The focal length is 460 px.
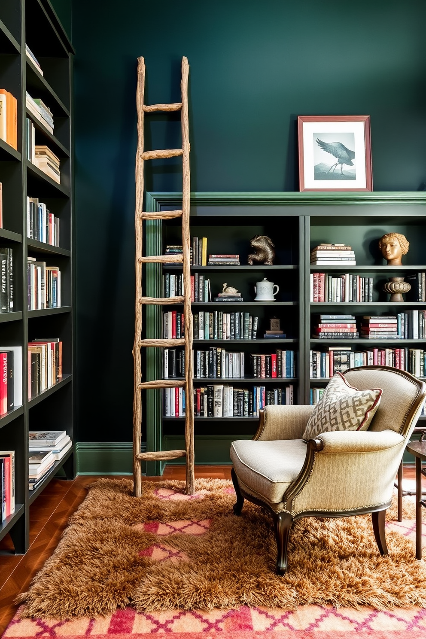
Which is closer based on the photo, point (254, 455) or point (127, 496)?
point (254, 455)

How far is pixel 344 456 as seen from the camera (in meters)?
2.02

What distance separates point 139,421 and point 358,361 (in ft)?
5.37

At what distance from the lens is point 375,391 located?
85.7 inches

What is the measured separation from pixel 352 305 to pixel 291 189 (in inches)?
39.4

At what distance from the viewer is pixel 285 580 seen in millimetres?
1900

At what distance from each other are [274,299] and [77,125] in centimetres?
193

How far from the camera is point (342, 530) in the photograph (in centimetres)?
234

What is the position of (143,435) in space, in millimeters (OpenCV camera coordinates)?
(-516, 859, 3381)

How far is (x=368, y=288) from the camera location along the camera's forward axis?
133 inches

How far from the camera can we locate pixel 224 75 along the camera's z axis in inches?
134

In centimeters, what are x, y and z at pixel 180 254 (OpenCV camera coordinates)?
(-22, -43, 306)

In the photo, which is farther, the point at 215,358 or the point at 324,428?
the point at 215,358

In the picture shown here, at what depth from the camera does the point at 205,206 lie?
10.6ft

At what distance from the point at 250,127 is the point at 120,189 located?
3.50 ft

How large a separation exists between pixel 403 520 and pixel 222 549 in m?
1.08

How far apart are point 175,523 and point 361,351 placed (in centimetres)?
184

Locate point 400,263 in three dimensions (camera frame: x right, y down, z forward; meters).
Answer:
(1.43, -0.42, 3.49)

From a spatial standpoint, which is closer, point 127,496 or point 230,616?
point 230,616

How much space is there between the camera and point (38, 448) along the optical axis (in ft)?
9.29

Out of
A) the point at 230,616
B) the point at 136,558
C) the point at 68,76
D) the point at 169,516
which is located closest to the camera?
the point at 230,616

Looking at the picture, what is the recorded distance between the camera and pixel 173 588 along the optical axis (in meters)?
1.84

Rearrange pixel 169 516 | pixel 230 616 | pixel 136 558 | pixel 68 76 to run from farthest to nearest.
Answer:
pixel 68 76 > pixel 169 516 > pixel 136 558 > pixel 230 616
